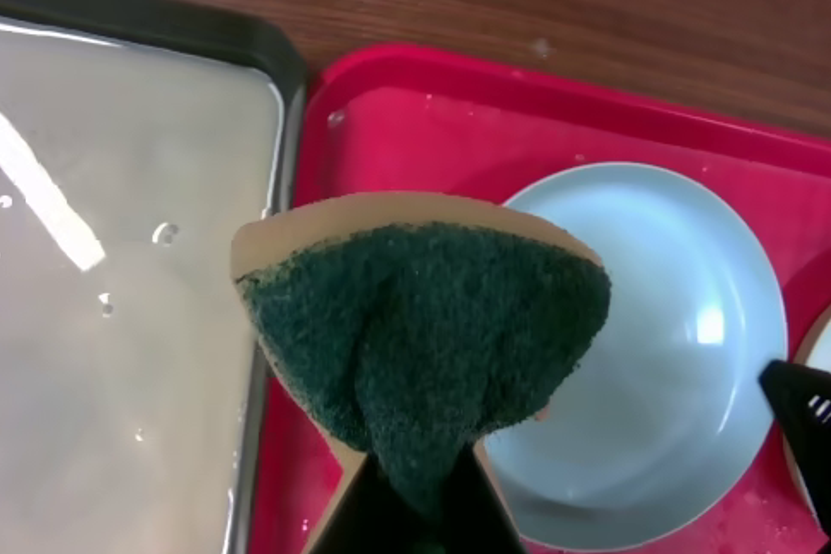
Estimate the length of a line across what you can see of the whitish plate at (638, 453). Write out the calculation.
Actual size ~ 18.9 cm
Edge pixels: (621, 547), (657, 168)
Size in the image = sqrt((657 - 621)**2 + (547 - 168)**2) = 381 px
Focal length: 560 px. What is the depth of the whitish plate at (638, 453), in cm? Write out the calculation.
Distance = focal length * actual size / size in the image = 560 * 18.9 / 381 = 27.8 cm
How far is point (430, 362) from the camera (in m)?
0.08
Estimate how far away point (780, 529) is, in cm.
31.7
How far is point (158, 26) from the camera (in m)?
0.21
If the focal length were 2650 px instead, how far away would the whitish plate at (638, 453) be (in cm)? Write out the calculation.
Distance = focal length * actual size / size in the image = 2650 * 18.9 / 381 = 131.5 cm
